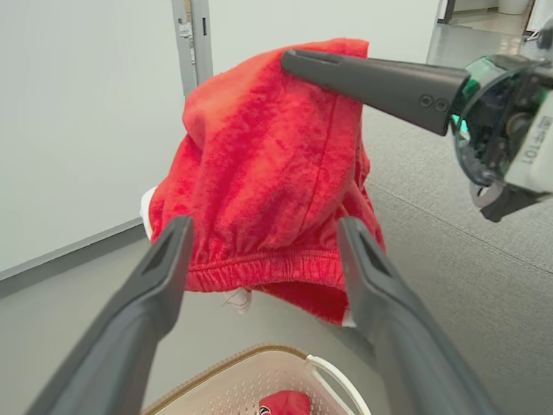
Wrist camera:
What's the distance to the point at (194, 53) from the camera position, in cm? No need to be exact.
That's 79 cm.

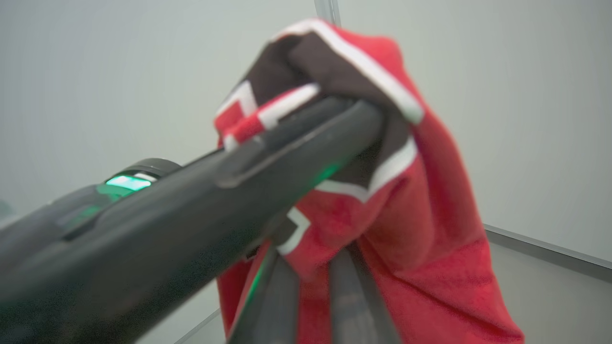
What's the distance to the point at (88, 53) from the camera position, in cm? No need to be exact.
That's 39 cm.

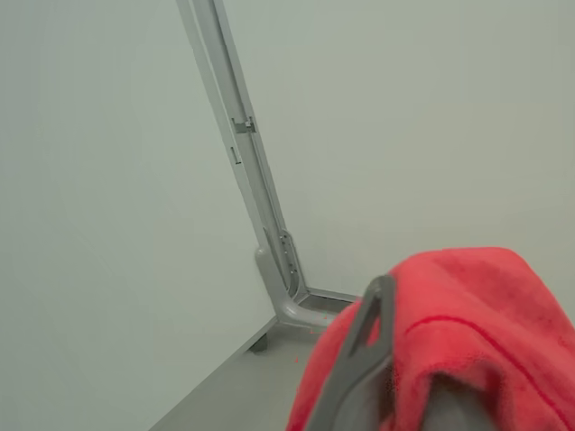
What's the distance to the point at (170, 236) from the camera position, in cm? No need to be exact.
That's 83 cm.

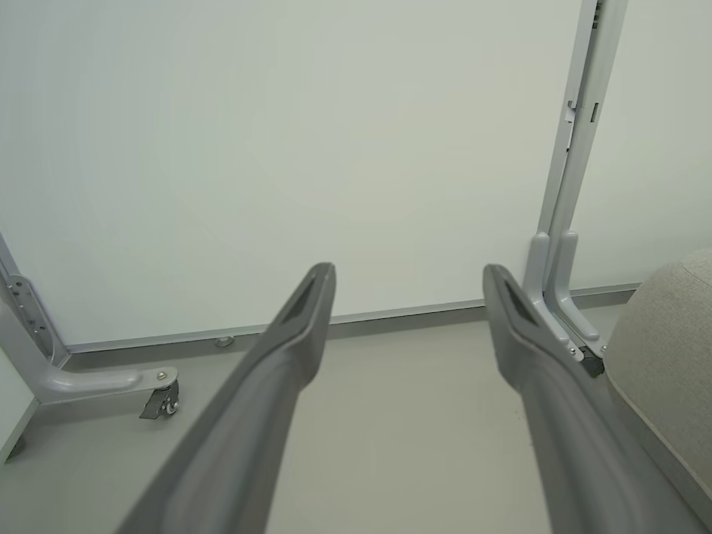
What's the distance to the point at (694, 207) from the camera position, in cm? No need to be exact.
That's 75 cm.

